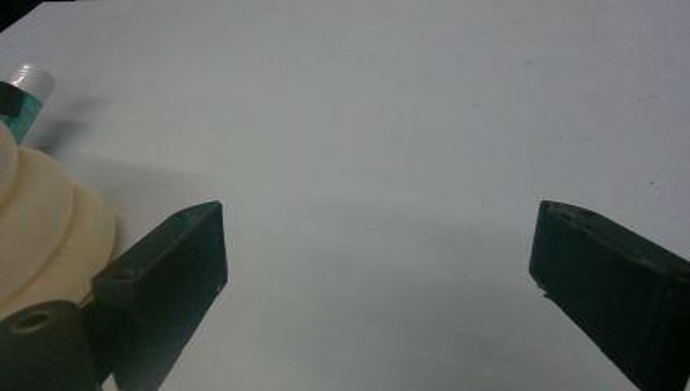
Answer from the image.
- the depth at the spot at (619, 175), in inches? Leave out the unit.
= 6.7
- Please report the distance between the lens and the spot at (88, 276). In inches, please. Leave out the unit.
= 7.7
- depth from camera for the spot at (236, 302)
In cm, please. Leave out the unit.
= 18.0
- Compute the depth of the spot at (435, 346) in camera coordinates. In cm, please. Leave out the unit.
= 14.7
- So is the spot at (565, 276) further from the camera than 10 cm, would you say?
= No.
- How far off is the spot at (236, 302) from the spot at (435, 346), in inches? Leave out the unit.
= 3.9
